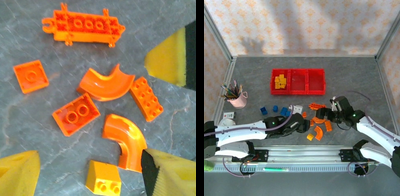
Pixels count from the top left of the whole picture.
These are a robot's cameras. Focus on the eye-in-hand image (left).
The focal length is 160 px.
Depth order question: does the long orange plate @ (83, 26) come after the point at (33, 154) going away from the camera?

yes

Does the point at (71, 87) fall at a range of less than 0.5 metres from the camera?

yes

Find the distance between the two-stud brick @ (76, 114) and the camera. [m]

about 0.19 metres

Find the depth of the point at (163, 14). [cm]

about 33 centimetres

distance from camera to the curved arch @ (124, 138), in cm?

about 21 centimetres

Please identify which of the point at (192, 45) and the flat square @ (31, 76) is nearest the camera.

the point at (192, 45)

